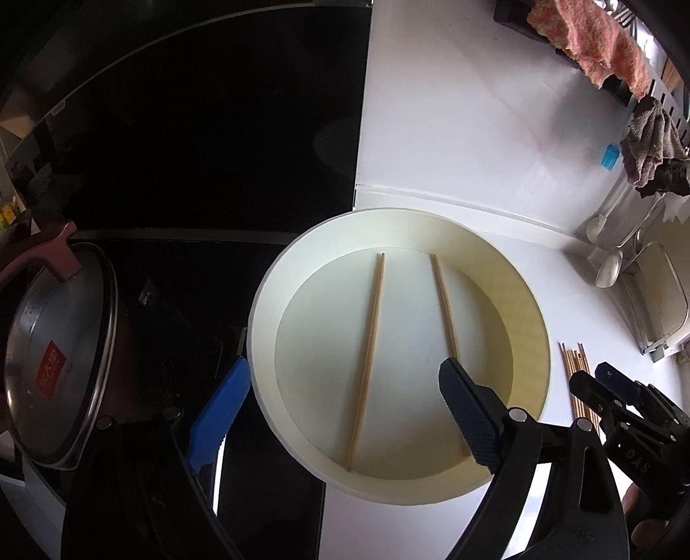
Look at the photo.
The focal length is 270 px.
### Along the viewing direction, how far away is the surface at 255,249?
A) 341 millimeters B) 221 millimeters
A) 341 millimeters

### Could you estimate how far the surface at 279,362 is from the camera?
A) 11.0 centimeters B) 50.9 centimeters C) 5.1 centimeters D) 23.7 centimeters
D) 23.7 centimeters

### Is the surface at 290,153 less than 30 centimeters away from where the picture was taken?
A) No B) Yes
B) Yes

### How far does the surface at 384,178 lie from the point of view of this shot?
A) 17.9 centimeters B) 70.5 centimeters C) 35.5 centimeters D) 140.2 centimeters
C) 35.5 centimeters

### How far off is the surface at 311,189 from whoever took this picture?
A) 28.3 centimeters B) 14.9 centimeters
A) 28.3 centimeters

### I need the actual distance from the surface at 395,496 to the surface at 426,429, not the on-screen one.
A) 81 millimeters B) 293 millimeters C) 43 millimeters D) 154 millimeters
A) 81 millimeters

